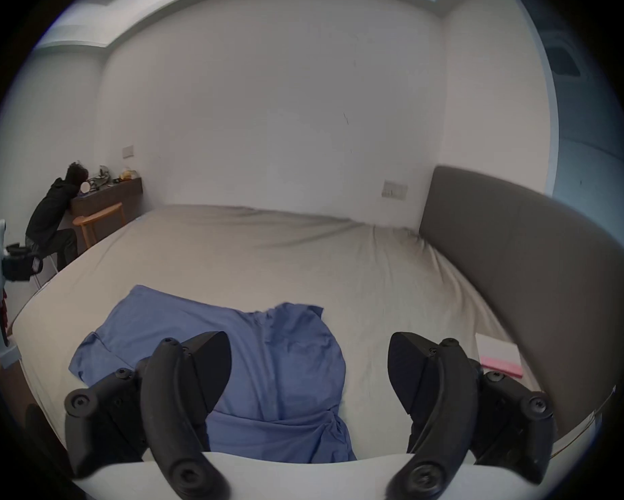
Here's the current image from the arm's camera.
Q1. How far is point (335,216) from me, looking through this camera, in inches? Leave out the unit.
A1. 50.5

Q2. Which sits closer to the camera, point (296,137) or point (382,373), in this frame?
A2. point (382,373)

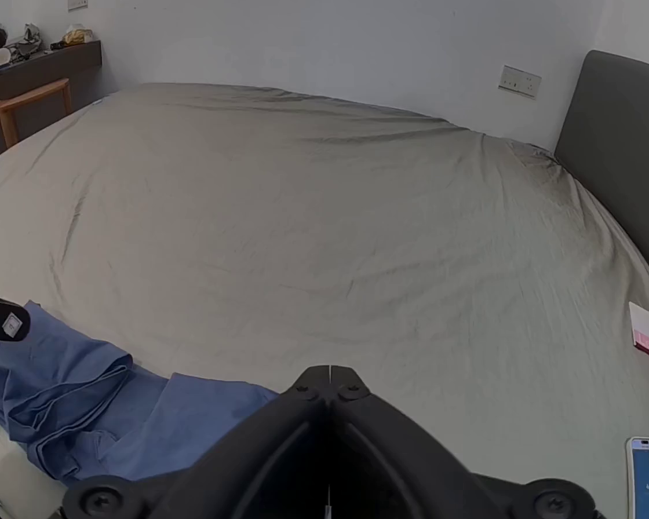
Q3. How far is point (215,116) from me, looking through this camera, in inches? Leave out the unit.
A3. 38.1

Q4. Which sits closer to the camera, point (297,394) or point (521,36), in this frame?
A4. point (297,394)

